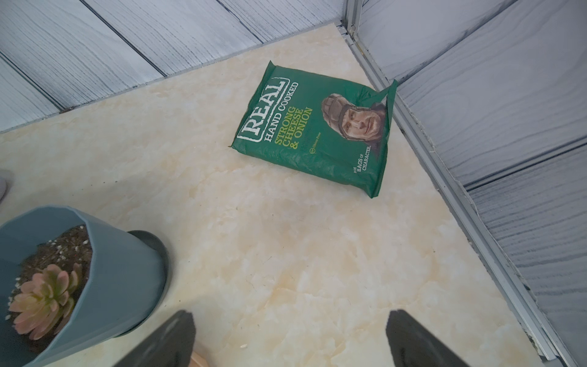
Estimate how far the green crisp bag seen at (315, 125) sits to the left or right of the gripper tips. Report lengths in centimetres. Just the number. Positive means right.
3.6
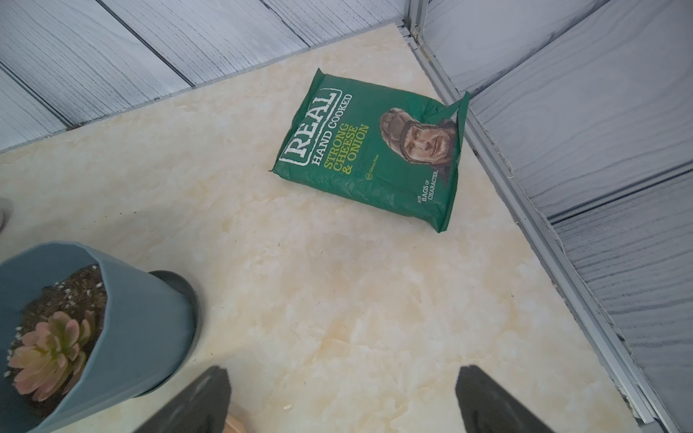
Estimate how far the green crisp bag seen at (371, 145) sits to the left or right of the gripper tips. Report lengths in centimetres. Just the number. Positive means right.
3.6
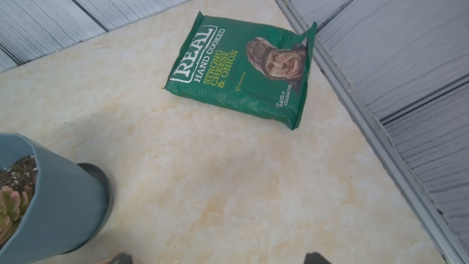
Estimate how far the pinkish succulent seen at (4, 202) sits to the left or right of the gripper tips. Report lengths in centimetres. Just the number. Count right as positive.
-23.4
